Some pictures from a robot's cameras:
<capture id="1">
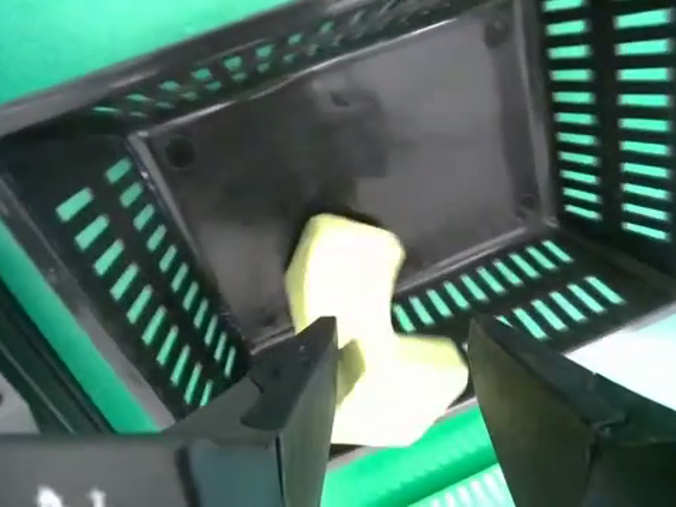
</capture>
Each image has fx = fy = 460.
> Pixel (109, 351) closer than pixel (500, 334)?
No
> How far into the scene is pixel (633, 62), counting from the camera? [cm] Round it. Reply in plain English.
About 12 centimeters.
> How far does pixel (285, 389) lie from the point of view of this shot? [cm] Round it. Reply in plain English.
7 centimeters or so.
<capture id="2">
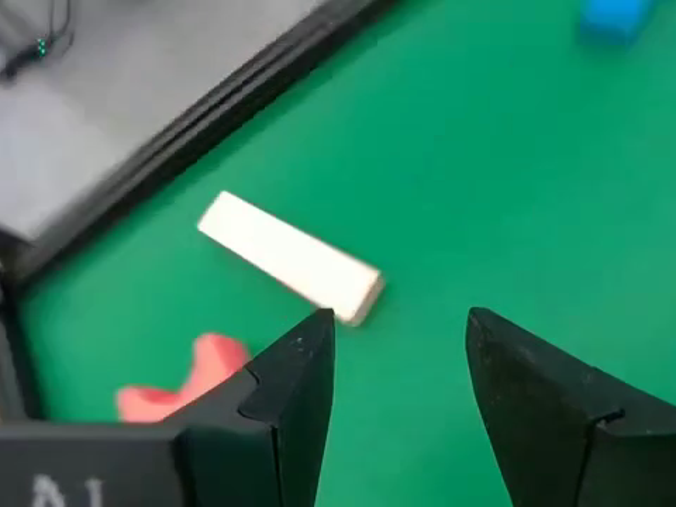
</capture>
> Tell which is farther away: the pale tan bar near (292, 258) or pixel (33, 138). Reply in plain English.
The farther one is pixel (33, 138).
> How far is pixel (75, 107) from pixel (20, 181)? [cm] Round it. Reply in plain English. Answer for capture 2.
Approximately 37 centimeters.
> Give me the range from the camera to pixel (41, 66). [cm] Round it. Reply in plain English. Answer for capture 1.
Depth: 13 centimeters.
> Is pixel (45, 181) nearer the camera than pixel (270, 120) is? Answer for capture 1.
Yes
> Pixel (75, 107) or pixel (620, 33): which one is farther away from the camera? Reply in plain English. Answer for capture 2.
It's pixel (75, 107).
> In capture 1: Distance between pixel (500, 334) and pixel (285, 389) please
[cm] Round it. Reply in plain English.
Around 5 centimeters, point to point.
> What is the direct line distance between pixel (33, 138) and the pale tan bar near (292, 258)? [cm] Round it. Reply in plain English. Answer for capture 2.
approx 216 centimeters
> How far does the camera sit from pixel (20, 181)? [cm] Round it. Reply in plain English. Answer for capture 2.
187 centimeters, roughly.
